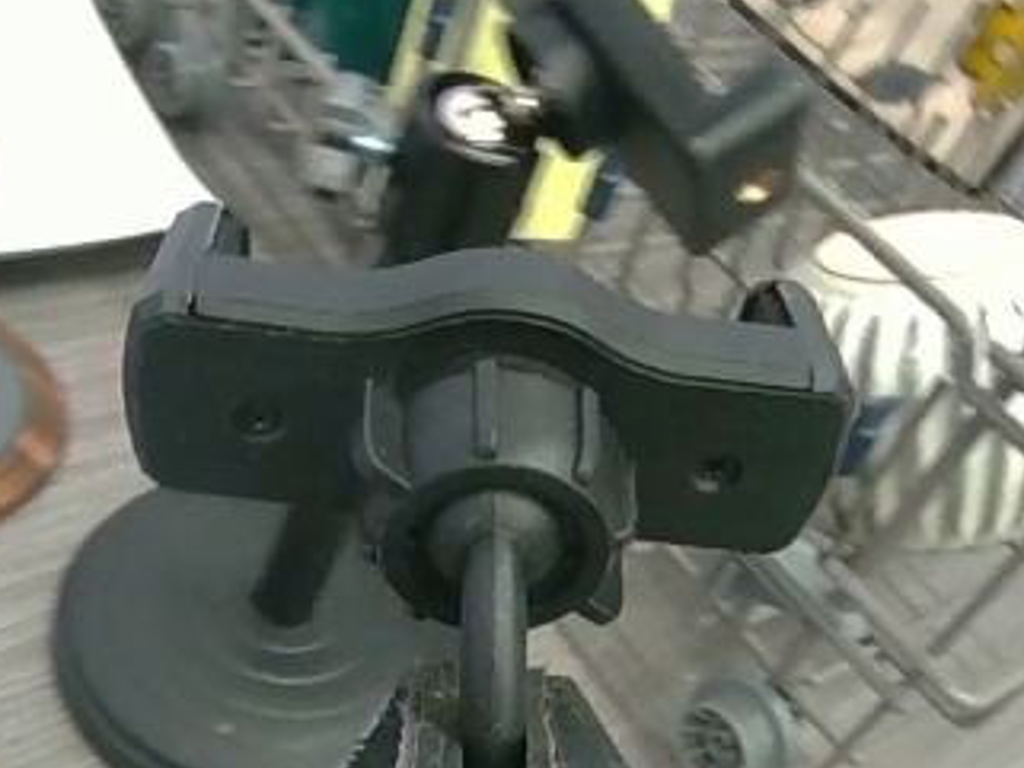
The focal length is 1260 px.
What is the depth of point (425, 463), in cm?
12.3
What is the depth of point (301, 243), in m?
0.464
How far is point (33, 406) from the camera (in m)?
0.359
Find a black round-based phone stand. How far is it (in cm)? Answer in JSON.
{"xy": [215, 702], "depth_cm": 30.8}
